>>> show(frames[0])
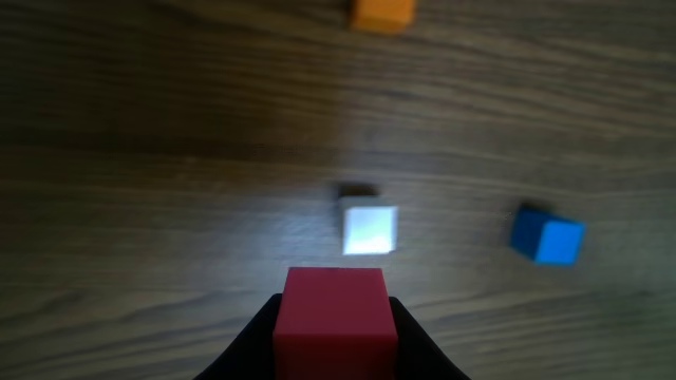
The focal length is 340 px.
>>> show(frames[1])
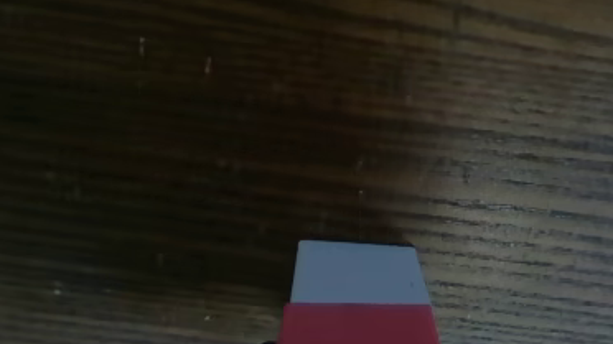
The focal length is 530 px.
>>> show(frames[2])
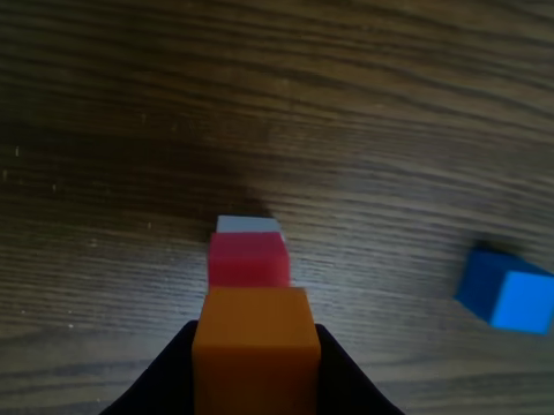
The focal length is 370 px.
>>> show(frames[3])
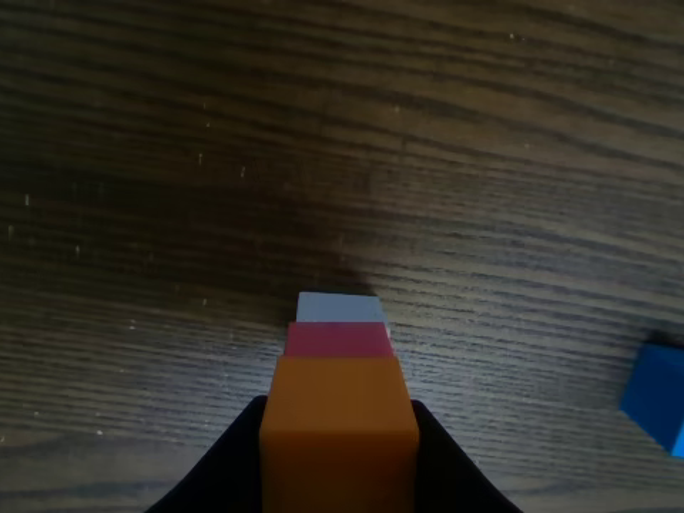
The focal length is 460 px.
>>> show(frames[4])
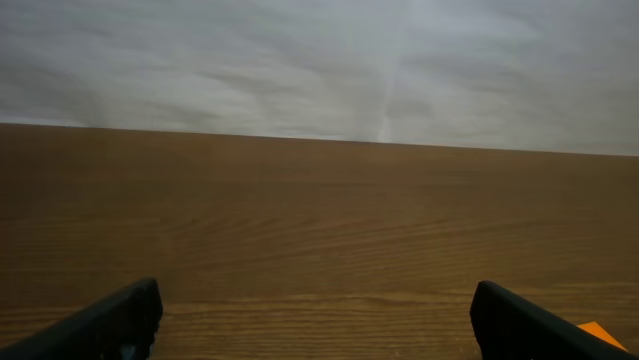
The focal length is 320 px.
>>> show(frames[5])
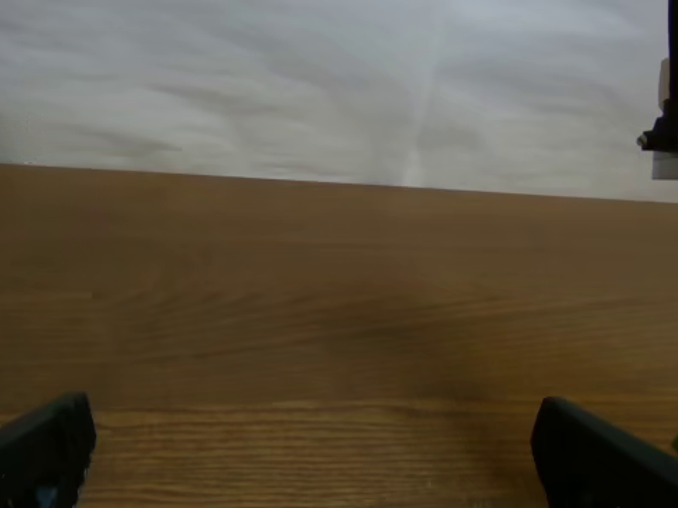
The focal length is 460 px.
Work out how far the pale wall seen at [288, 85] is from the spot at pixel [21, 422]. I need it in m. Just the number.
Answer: 0.544
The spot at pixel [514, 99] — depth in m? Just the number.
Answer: 0.630
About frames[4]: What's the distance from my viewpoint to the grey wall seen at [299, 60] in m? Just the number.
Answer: 0.567
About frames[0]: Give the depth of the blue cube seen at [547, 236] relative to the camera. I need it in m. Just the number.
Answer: 0.200
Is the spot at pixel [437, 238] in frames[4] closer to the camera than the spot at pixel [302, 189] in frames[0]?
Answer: No.
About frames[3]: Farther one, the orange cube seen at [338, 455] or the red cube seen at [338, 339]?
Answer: red cube
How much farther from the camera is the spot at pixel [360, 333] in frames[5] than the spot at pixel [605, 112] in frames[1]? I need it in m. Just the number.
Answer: 0.274
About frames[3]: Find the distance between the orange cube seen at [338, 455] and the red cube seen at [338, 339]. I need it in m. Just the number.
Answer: 0.037
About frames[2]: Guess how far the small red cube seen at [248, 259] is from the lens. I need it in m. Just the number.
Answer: 0.125
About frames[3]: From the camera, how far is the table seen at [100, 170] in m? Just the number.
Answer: 0.136
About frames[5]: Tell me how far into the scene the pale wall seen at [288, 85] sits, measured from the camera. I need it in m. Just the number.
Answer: 0.565
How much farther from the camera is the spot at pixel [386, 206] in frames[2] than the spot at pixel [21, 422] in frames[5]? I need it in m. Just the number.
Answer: 0.095
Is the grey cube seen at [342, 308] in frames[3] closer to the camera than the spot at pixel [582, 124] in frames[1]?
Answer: No.
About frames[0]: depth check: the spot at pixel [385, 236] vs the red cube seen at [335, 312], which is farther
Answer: spot at pixel [385, 236]
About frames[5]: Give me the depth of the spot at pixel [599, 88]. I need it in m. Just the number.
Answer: 0.642
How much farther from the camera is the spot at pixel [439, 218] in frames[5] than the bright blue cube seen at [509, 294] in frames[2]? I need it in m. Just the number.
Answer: 0.436
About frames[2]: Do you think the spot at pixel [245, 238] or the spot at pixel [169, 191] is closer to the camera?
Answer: spot at pixel [245, 238]
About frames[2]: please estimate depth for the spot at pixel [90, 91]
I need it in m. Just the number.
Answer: 0.146
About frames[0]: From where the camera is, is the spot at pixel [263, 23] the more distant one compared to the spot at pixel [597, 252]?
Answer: No.
